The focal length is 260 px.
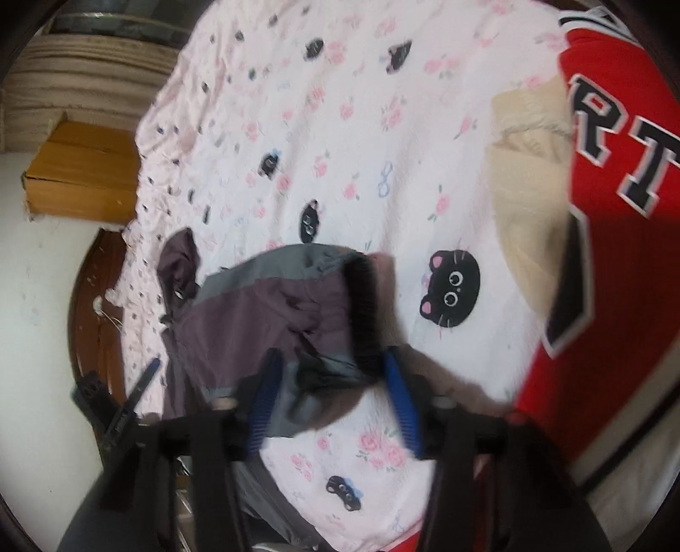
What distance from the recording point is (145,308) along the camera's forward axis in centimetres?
101.6

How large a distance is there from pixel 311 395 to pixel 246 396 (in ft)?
0.201

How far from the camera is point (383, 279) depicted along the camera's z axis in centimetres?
14.2

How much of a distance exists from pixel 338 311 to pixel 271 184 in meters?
0.167

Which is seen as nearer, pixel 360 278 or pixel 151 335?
pixel 360 278

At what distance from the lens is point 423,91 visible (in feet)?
0.406

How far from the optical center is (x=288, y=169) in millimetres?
218

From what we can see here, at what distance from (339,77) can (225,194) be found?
8.87 inches

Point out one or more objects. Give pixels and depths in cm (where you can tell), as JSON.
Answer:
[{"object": "sleeve cuff", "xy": [340, 306], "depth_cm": 12.9}, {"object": "red lettered garment", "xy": [616, 254]}]

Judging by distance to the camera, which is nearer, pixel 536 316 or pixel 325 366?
pixel 536 316

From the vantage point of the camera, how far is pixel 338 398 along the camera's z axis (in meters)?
0.158

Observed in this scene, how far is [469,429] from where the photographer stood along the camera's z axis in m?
0.062

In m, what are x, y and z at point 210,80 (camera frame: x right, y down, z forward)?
(-0.312, -0.518, 0.459)

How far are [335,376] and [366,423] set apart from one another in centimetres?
4.1

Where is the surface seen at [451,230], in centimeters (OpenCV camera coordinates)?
(5.5, -2.7, 11.5)

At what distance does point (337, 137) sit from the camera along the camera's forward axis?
176mm

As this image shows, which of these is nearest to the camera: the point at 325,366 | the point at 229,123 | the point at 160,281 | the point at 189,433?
the point at 189,433

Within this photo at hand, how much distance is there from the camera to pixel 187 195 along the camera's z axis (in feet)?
1.651
